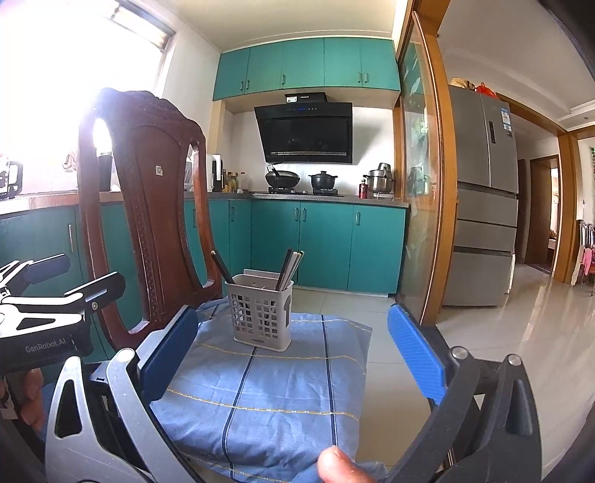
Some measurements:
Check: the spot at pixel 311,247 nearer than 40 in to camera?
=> no
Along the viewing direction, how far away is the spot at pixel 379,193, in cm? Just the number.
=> 202.5
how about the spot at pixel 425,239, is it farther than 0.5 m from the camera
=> yes
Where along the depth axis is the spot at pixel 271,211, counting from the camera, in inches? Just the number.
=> 73.5
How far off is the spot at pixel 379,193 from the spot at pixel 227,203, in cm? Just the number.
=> 137.7
